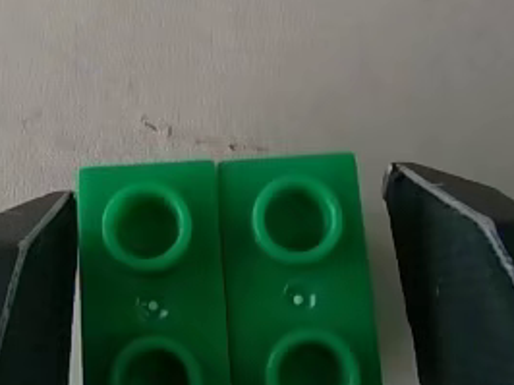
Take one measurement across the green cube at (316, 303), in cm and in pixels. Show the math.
True size ≈ 1.6 cm
Opposite edges: (228, 310), (372, 299)
Size in the image = √((372 - 228)² + (310 - 299)²) = 144 px
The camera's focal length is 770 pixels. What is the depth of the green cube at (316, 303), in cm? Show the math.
Depth = focal length × true size / size in the image = 770 × 1.6 / 144 = 8.6 cm
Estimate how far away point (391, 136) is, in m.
0.113
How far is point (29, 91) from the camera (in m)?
0.118
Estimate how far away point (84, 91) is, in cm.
11.8
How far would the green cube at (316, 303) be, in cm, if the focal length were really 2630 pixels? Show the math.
Depth = focal length × true size / size in the image = 2630 × 1.6 / 144 = 29.2 cm
